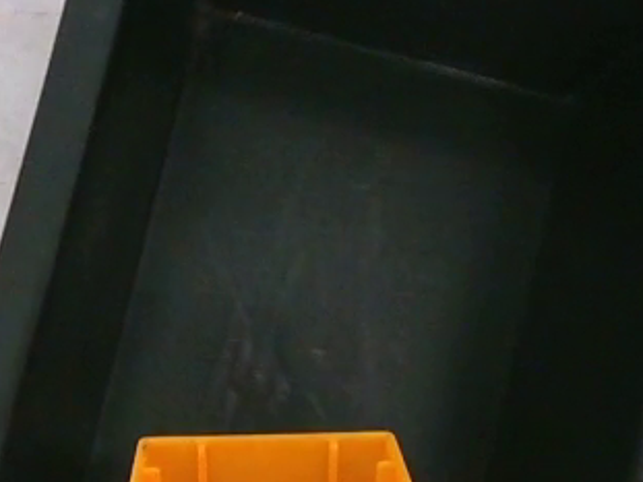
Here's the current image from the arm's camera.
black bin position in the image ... (329,241)
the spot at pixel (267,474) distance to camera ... 9.1 centimetres.
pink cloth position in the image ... Not found.
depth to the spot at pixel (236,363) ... 20.2 centimetres.
